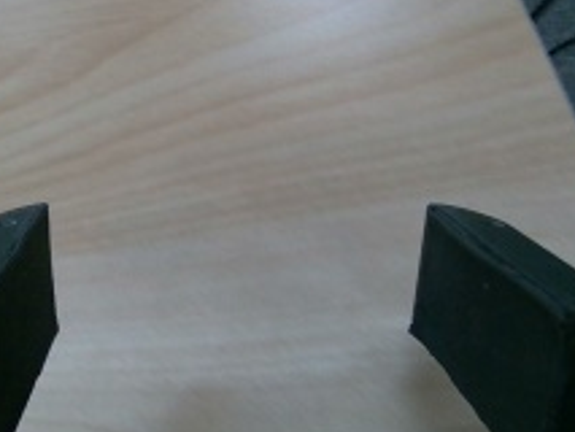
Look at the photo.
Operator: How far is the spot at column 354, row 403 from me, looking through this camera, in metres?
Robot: 0.121 metres
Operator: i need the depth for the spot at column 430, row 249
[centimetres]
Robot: 10.0 centimetres
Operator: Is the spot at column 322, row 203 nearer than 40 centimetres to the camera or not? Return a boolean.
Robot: true
